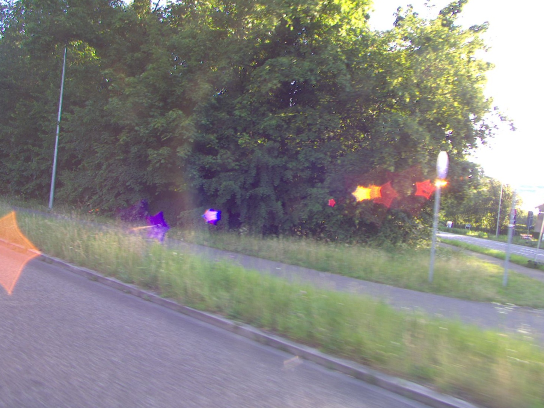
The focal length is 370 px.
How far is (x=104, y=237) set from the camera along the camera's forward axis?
7.67 m

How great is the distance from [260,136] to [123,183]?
6409mm

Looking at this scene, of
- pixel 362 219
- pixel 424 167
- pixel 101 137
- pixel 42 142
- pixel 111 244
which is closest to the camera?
pixel 111 244

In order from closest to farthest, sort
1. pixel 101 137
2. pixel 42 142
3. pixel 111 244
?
1. pixel 111 244
2. pixel 101 137
3. pixel 42 142

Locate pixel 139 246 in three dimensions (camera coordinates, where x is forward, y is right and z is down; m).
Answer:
(7.36, -2.63, 0.81)

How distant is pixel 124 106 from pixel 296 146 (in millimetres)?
6950

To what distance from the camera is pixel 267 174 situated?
584 inches

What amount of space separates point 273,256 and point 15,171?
62.1 ft

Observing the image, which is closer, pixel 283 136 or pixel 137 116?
pixel 283 136

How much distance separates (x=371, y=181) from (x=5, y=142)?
75.4 ft

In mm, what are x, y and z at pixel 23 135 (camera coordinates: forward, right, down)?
(20468, -13685, -3608)

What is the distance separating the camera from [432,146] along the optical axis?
42.0ft

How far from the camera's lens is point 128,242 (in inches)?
306

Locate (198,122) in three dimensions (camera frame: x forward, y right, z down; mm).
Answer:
(14726, -2882, -3113)

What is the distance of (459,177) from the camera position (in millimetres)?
14779

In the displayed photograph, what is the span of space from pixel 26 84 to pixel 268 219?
17.8 m

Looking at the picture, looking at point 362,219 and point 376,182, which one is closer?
point 376,182

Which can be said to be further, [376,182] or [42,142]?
[42,142]

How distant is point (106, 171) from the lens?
53.9 feet

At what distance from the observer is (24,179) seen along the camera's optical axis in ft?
68.5

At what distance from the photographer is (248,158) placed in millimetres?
15682

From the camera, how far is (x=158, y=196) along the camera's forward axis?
1891 cm

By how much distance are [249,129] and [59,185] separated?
12.4 metres
